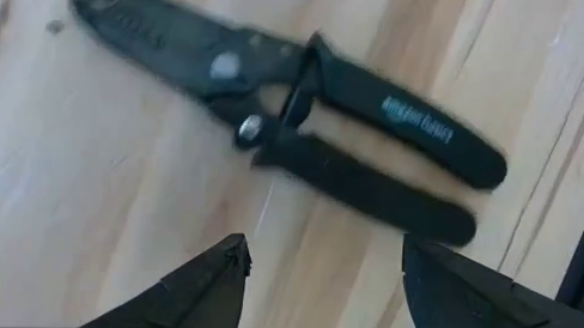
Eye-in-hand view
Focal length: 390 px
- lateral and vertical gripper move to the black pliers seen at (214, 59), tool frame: Left 0.04 metres, up 0.05 metres.
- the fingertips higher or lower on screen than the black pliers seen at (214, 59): Lower.
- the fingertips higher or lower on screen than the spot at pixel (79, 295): Higher.
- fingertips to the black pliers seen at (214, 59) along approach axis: 0.04 metres.
